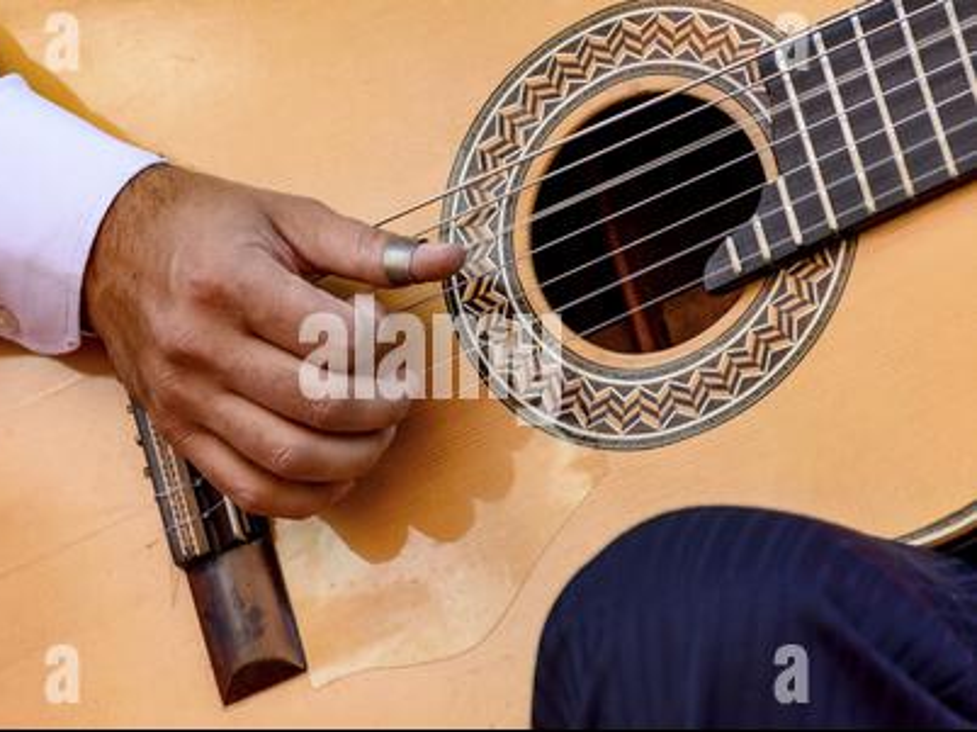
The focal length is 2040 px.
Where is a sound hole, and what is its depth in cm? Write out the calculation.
Pixel: (642, 222)
Endpoints: (589, 339), (698, 100)
Apparent span = √((698 - 589)² + (339 - 100)²) = 263 px
Physical span ≈ 8.5 cm
Distance = focal length · physical span / apparent span = 2040 · 8.5 / 263 = 65.9 cm
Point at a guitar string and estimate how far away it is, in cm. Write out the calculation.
Pixel: (596, 327)
Endpoints: (166, 531), (968, 122)
Apparent span = √((968 - 166)² + (531 - 122)²) = 900 px
Physical span ≈ 27.8 cm
Distance = focal length · physical span / apparent span = 2040 · 27.8 / 900 = 63.0 cm
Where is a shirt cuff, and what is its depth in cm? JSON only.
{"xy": [15, 220], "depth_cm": 63.9}
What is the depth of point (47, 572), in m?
0.641
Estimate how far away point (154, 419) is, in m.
0.631
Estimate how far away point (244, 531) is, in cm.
62.9
